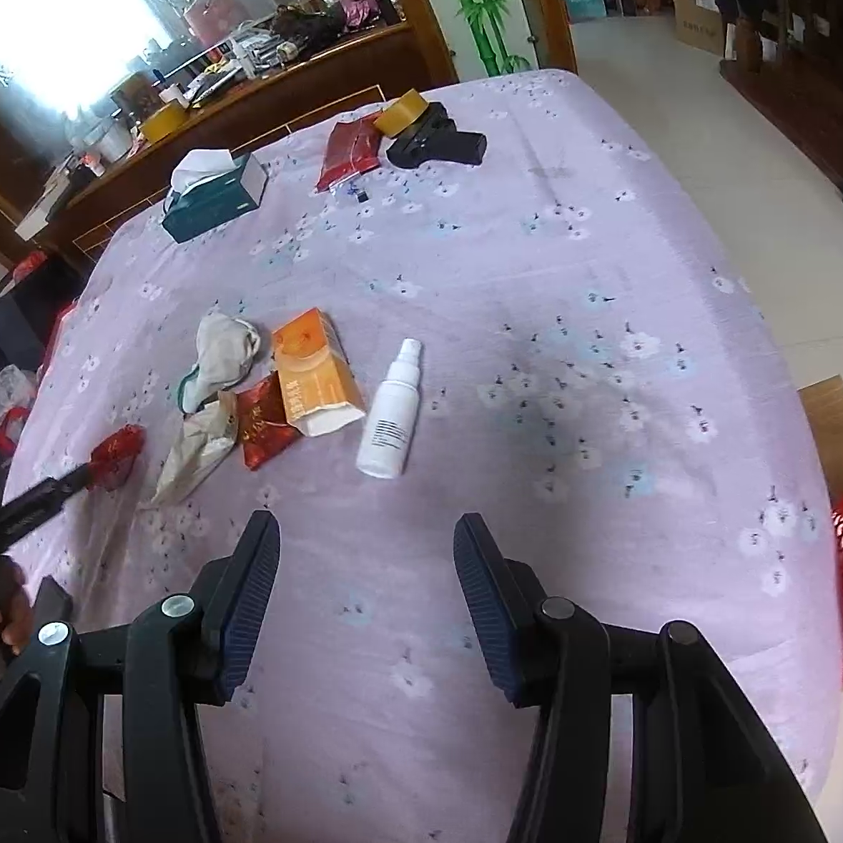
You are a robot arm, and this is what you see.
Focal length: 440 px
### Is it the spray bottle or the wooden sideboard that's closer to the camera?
spray bottle

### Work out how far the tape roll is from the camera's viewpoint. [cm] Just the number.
46.2

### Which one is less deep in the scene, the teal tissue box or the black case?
black case

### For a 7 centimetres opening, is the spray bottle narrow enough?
yes

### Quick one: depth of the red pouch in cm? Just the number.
49.3

